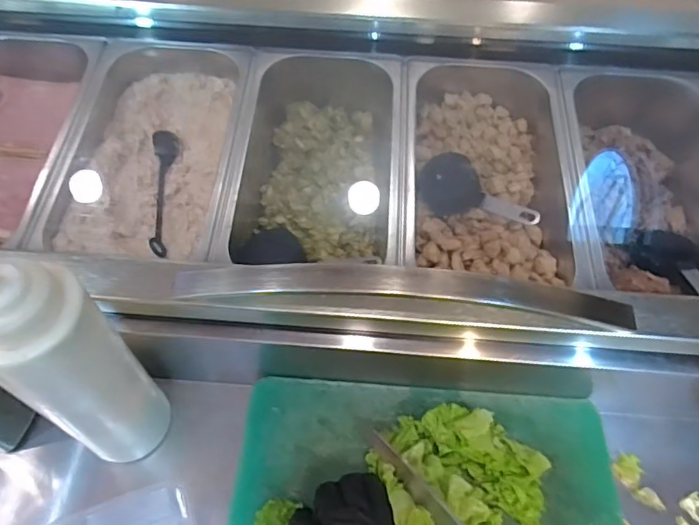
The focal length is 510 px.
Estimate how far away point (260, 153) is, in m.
0.520
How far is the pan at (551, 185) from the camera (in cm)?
55.9
